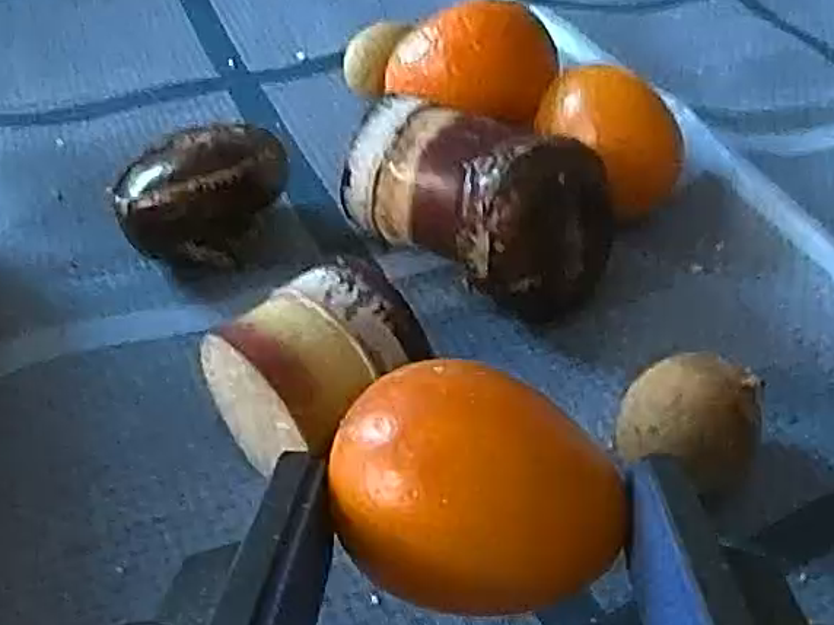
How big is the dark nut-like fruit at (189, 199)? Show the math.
True size ≈ 3.9 cm
Edges: (146, 256), (250, 123)
Size in pixels = √((250 - 146)² + (256 - 123)²) = 169 px
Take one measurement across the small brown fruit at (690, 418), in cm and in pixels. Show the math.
True size ≈ 2.6 cm
Edges: (627, 387), (759, 451)
Size in pixels = √((759 - 627)² + (451 - 387)²) = 147 px
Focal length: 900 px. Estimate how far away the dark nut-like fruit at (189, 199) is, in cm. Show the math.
Distance = focal length × true size / size in pixels = 900 × 3.9 / 169 = 20.8 cm
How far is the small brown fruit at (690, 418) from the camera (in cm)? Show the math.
Distance = focal length × true size / size in pixels = 900 × 2.6 / 147 = 15.9 cm
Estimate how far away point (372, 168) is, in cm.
19.8
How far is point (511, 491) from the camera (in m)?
0.11
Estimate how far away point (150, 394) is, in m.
0.17
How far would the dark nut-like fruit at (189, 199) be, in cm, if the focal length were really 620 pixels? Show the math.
Distance = focal length × true size / size in pixels = 620 × 3.9 / 169 = 14.3 cm
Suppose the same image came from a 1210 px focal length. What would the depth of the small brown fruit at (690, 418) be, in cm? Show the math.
Distance = focal length × true size / size in pixels = 1210 × 2.6 / 147 = 21.4 cm
